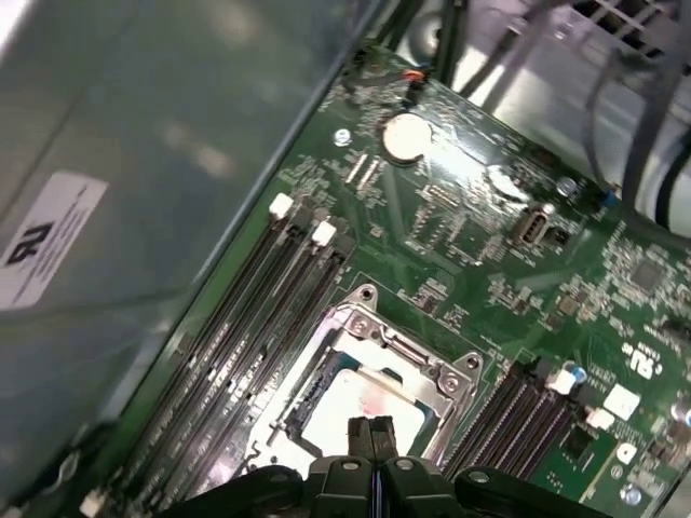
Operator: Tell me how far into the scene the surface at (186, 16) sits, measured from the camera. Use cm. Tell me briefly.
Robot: Approximately 7.9 centimeters.
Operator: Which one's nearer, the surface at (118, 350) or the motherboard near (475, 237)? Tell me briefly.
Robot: Looks like the surface at (118, 350).
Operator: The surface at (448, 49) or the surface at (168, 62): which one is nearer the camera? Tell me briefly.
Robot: the surface at (168, 62)
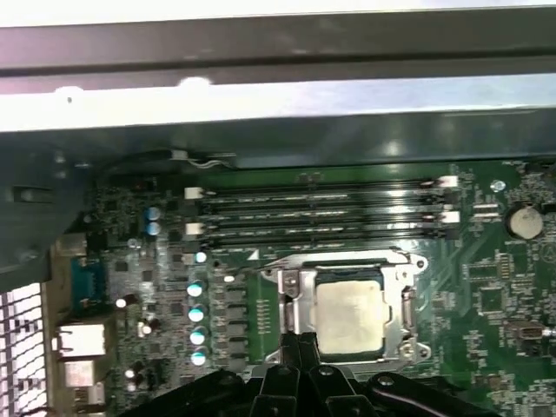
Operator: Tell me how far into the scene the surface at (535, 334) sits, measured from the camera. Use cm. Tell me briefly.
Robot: Approximately 20.6 centimeters.
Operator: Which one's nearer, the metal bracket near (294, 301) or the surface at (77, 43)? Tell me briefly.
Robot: Looks like the surface at (77, 43).
